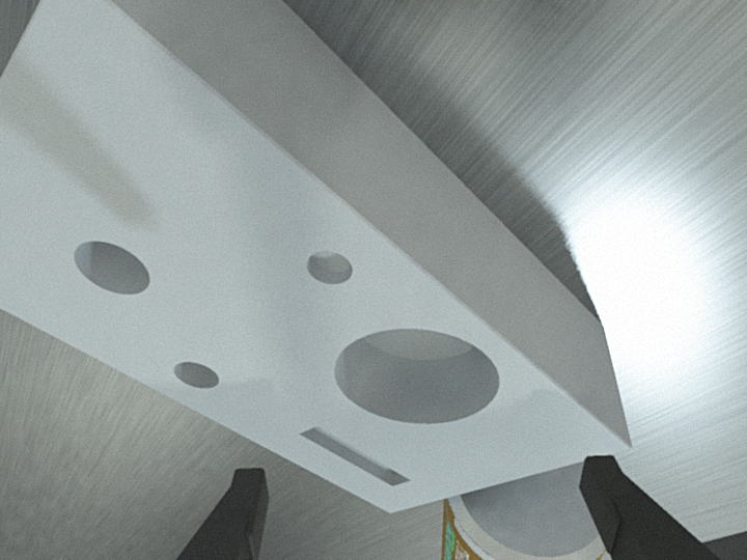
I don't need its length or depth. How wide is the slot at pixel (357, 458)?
0.4 inches

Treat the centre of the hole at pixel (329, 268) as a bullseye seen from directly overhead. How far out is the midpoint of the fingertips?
1.5 inches

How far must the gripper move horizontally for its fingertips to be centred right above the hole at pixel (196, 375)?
2.7 inches

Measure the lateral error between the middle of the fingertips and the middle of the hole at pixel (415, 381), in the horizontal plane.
0.5 inches

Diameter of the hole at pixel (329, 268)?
0.4 inches

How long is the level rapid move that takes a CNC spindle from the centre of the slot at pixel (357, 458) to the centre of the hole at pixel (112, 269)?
4.0 inches

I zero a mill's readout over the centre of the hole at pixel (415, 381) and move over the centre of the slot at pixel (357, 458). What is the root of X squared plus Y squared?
2.0 inches

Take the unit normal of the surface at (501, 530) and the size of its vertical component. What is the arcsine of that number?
0°

